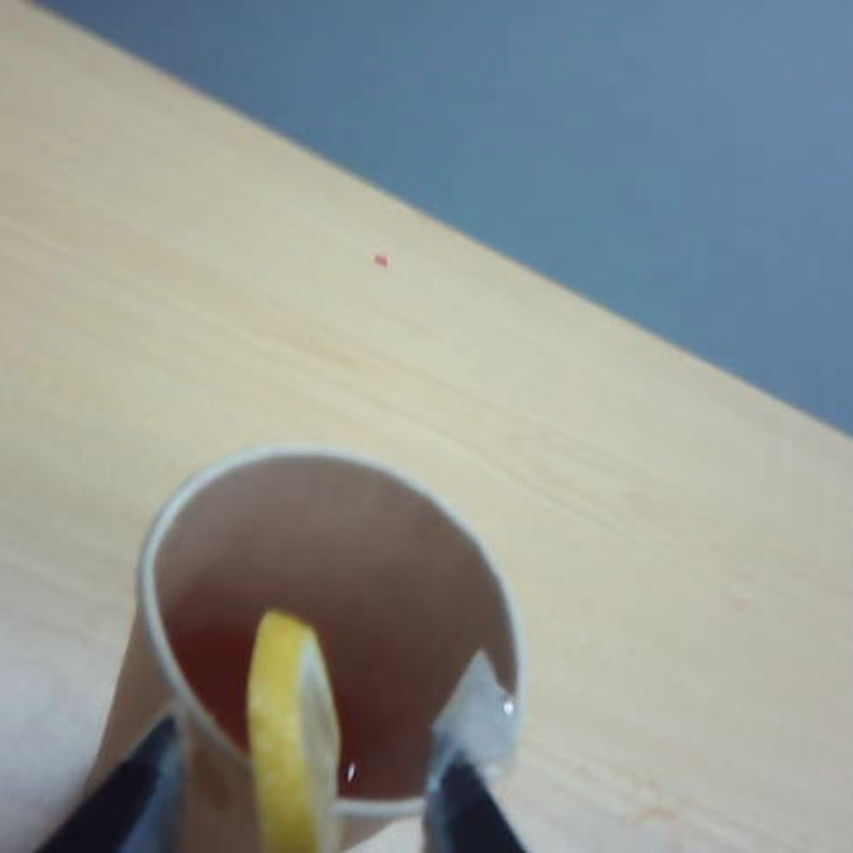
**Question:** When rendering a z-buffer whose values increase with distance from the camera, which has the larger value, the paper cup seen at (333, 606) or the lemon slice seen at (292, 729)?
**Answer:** The paper cup

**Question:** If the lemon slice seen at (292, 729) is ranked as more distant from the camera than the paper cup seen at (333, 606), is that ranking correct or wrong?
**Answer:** Wrong

